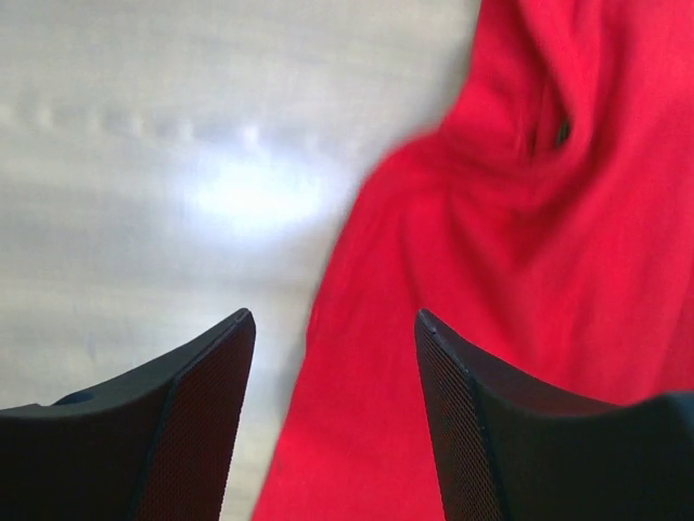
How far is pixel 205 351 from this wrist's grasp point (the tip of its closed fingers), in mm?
54

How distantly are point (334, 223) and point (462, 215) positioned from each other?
73 millimetres

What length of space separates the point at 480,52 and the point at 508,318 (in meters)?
0.150

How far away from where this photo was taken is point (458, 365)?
0.307ft

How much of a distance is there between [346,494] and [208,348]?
0.196 meters

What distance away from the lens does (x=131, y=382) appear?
3.31 inches

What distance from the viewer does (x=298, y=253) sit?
0.242 meters

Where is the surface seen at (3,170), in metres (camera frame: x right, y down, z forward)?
(-0.190, -0.052, 0.231)

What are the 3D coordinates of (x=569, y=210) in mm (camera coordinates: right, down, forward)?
(126, -32, 242)

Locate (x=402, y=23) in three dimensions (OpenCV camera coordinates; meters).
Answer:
(0.029, -0.134, 0.233)

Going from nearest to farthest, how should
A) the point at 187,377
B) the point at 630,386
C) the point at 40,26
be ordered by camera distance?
1. the point at 187,377
2. the point at 40,26
3. the point at 630,386

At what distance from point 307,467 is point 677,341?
237mm

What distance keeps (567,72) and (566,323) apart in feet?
0.461

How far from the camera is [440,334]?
4.59 inches

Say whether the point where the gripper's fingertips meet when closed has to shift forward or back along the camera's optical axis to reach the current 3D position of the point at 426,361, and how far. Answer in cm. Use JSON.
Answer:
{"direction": "back", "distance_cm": 2.2}

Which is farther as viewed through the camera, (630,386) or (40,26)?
(630,386)

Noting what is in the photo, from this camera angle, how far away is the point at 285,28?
9.07 inches

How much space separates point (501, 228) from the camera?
9.64 inches

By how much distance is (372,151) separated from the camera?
23.9 centimetres

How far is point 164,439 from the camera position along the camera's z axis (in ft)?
0.256

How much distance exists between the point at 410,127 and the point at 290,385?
16.4cm

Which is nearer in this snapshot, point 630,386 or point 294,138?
point 294,138

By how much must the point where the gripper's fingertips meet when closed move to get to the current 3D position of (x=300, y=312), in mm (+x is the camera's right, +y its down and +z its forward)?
(-22, 8, 96)

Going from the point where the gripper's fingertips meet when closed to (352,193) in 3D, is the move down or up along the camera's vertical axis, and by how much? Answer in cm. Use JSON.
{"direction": "up", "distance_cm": 5.9}

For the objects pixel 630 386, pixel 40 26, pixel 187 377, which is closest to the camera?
pixel 187 377

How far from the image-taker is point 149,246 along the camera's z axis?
0.238 meters
